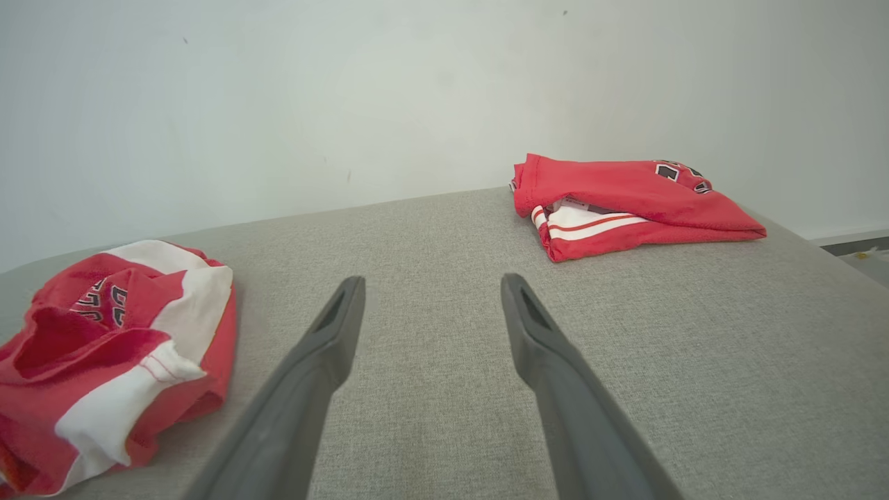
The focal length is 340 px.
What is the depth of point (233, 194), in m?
0.610
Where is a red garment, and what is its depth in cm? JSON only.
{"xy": [606, 207], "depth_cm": 30.8}
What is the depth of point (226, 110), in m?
0.539
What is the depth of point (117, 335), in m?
0.168
